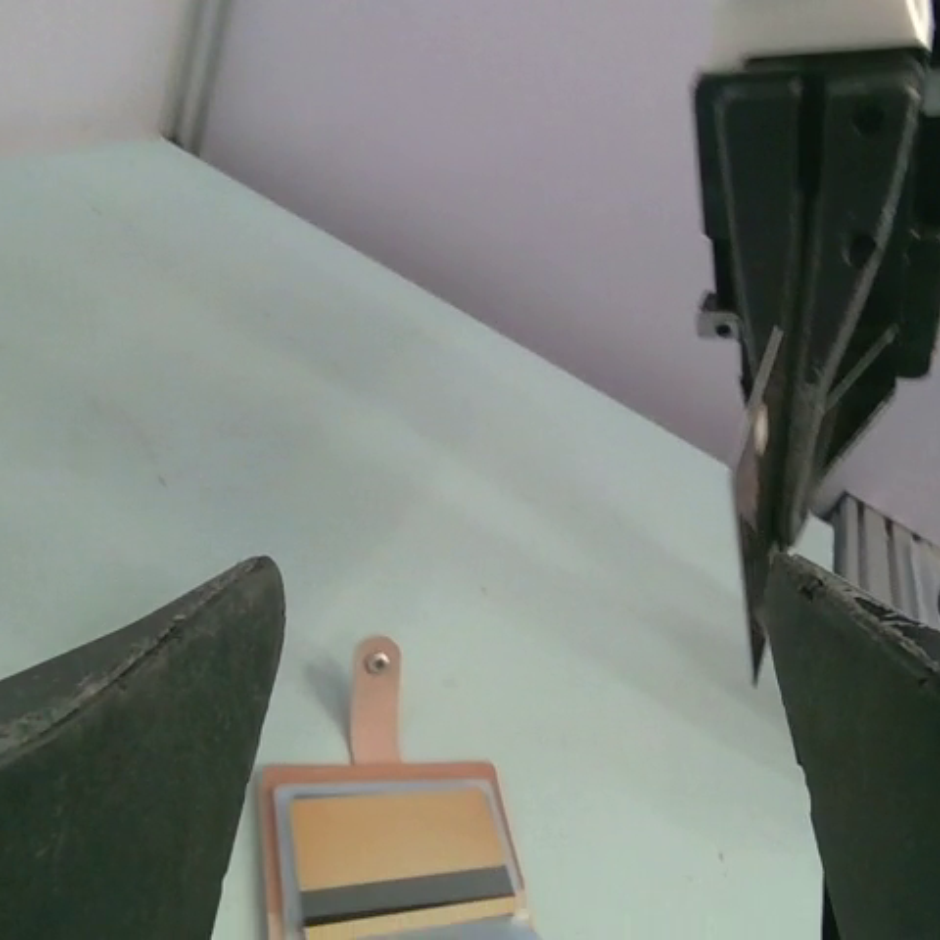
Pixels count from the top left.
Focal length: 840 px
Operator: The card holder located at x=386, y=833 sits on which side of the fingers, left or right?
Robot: left
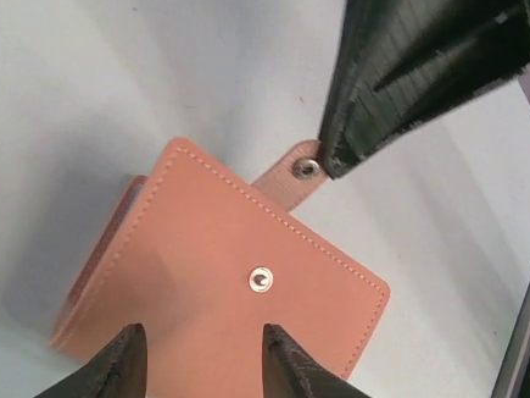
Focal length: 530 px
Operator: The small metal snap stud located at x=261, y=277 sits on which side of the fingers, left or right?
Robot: right
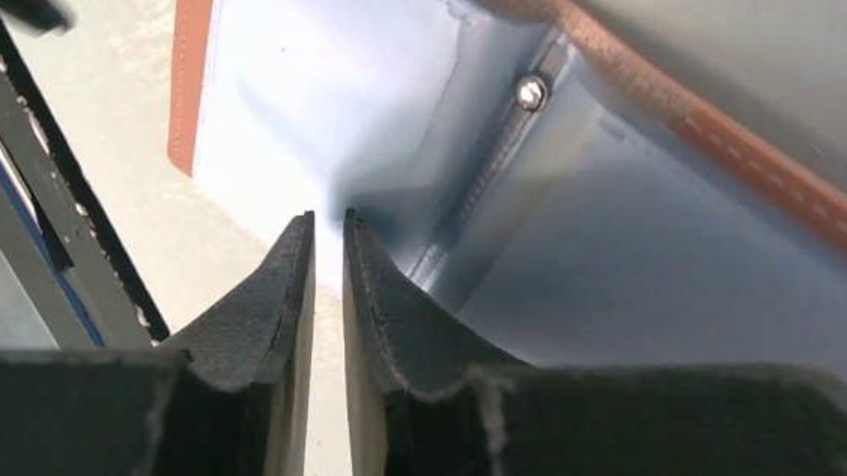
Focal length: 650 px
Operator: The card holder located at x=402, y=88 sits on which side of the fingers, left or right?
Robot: right
